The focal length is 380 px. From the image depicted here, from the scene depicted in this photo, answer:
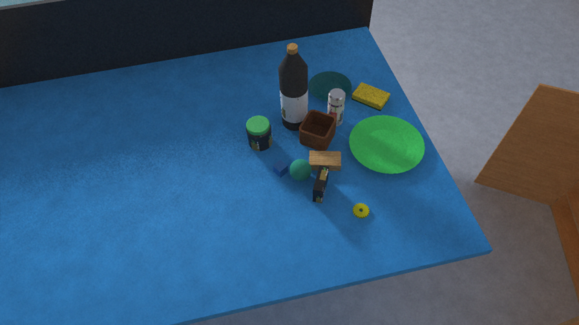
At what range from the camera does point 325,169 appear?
109.8 centimetres

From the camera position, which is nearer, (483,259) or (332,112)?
(332,112)

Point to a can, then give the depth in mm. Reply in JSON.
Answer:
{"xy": [336, 104], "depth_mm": 1189}

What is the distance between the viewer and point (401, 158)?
3.899 feet

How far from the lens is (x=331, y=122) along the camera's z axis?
1240 millimetres

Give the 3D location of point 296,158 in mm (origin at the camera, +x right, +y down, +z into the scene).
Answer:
(22, -11, 1209)

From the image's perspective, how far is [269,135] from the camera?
1189mm

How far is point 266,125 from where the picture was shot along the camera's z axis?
1170 mm

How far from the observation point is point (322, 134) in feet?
4.131

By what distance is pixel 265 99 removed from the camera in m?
1.367

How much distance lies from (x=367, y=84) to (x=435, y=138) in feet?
4.041

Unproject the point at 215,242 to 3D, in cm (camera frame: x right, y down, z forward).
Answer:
(-20.6, 22.4, 105.2)

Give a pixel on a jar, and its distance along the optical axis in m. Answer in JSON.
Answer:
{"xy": [259, 133], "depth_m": 1.156}

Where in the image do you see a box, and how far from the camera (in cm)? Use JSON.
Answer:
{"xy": [320, 184], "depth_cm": 107.0}

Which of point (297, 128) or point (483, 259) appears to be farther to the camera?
point (483, 259)

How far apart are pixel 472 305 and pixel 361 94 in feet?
3.964

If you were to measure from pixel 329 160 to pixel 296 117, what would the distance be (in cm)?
18.1

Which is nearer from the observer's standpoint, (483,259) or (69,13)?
(69,13)

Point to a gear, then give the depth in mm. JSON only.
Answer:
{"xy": [360, 213], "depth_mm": 1078}

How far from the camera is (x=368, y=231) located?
3.459 feet

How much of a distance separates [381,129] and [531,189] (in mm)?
1308
